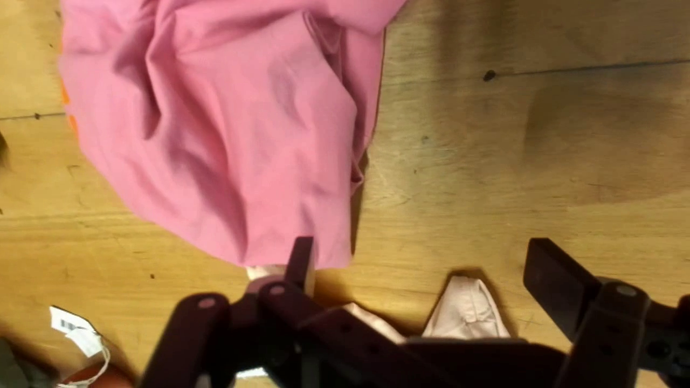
Q: Not the pixel distance, the real one: how far is point (591, 166) from point (293, 87), in mm? Roughly is fine.
A: ~163mm
Q: Not the pixel distance, the real one: how far is point (40, 109) from point (87, 175), in mm? Roughly is fine.
A: ~55mm
Q: Not the pixel distance, the real one: how far is point (359, 333) from point (265, 80), in mm? Roughly is fine.
A: ~137mm
Q: What's nearer the camera in this picture, point (87, 175) or point (591, 166)?
A: point (591, 166)
